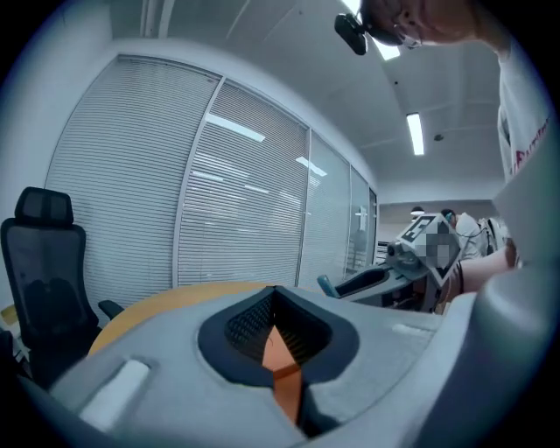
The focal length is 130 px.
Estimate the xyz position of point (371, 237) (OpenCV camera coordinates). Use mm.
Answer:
(2248, 351, 2858)

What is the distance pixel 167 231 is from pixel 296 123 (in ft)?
5.041

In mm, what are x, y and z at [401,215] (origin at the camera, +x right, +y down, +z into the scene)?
(3629, -228, 3133)

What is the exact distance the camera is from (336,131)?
1.773m

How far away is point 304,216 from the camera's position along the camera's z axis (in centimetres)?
130.0

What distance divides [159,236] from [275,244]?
2.717ft

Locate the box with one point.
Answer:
(283, 359)

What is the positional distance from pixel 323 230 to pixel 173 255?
1423 millimetres

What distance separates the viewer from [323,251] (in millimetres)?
1512

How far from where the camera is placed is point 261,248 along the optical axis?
1024mm

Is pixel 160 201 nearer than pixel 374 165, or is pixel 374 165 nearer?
pixel 160 201

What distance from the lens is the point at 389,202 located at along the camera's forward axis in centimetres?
292.2

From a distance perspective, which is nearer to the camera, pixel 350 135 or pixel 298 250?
pixel 298 250

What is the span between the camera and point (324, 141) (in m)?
1.526

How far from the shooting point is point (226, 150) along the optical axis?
83.3cm

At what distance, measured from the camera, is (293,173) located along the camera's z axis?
121.4 cm

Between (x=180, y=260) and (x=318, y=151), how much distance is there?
68.19 inches

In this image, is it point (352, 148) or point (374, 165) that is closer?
point (352, 148)
